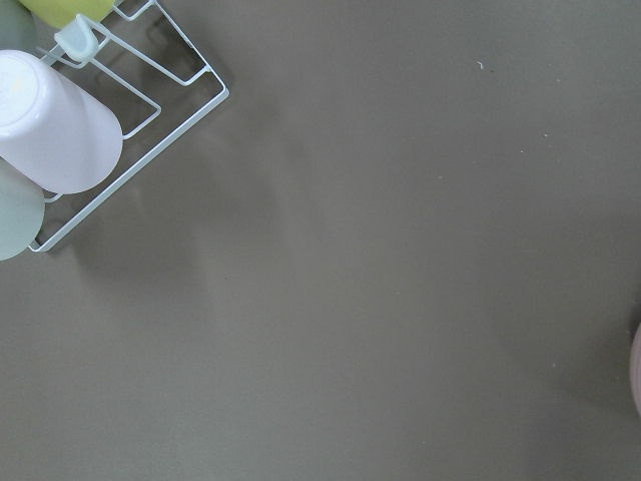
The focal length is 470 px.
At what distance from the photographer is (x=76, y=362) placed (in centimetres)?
43.2

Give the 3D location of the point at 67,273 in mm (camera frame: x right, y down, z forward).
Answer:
(-235, 28, 431)

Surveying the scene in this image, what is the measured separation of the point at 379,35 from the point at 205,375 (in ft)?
1.13

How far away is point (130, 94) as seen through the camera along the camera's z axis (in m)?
0.42

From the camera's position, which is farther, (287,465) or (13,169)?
(287,465)

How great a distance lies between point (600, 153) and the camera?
41.1cm

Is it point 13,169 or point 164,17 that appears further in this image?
point 164,17

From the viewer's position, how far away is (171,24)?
411 mm

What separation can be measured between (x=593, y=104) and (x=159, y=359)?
1.484 feet

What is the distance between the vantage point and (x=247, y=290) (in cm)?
42.5

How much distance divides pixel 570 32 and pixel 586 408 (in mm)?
334

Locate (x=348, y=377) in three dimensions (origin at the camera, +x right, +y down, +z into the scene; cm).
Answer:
(2.5, 12.2, 42.2)

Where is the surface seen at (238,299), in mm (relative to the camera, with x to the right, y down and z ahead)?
(-75, 51, 425)

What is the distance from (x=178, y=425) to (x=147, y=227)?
0.18 meters

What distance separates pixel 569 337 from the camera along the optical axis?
41.4cm

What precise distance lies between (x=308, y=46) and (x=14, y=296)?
1.170 feet

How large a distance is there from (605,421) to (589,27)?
0.35 m

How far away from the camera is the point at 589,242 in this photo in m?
0.41

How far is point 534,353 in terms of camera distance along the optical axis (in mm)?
415

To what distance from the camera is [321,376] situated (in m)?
0.42
